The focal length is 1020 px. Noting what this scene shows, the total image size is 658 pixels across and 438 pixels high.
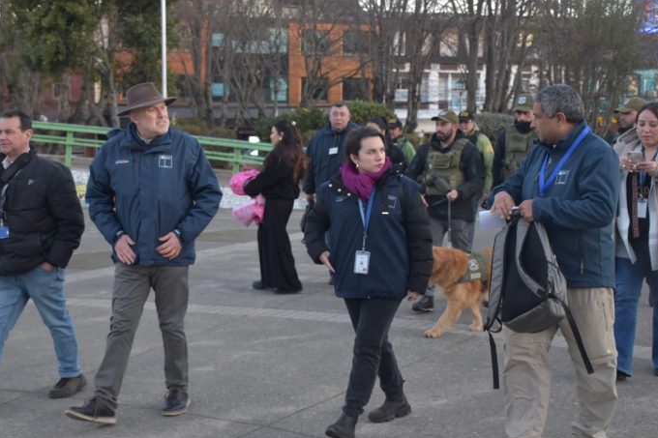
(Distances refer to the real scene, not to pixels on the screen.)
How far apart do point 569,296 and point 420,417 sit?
1327 mm

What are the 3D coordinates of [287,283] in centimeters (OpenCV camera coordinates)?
(-40, 63, 995)

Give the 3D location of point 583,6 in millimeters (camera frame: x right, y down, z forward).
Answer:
(8900, -7466, 36142)

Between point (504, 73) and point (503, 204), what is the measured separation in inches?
1255

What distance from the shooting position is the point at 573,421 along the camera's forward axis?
539 centimetres

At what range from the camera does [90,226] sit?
1710 cm

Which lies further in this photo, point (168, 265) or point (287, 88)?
point (287, 88)

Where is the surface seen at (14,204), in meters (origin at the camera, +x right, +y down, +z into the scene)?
(-1.85, -0.09, 5.94)

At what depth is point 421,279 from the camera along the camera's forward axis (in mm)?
5206

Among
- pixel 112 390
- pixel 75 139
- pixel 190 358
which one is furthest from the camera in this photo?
pixel 75 139

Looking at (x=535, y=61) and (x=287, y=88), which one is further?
(x=287, y=88)

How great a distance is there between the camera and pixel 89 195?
18.7 ft

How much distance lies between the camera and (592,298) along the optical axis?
4.70 m

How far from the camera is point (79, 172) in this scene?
892 inches

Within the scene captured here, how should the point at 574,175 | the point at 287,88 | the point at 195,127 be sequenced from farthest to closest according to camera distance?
the point at 287,88, the point at 195,127, the point at 574,175

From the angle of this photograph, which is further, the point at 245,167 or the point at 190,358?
the point at 245,167

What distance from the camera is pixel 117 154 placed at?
5.61m

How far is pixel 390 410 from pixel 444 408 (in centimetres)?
41

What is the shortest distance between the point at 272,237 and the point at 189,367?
3.29 meters

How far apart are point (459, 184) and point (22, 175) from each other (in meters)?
4.28

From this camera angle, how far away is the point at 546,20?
35903 millimetres

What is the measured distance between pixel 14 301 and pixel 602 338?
3379mm

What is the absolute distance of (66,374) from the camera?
6.24 metres
